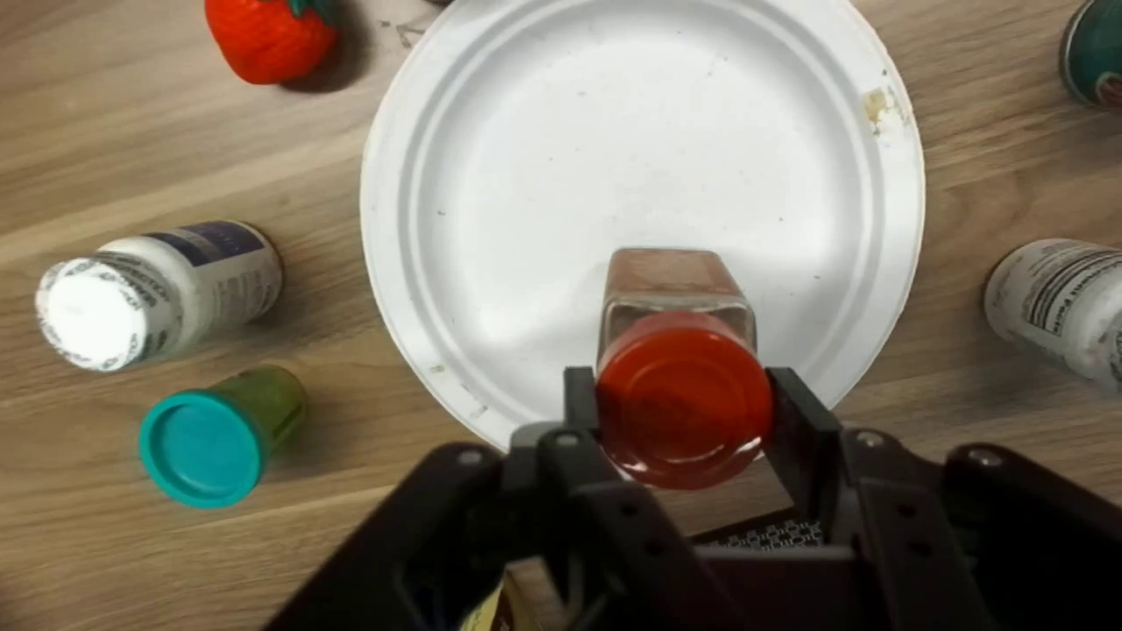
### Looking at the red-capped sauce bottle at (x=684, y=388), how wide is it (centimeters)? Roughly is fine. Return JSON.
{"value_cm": 4}

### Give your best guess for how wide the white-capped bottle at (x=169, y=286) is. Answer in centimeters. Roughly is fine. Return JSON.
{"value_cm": 4}

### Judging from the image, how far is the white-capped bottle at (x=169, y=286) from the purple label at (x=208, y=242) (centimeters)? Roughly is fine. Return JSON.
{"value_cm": 3}

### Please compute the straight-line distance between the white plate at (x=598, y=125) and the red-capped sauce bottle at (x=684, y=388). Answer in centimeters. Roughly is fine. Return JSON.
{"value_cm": 14}

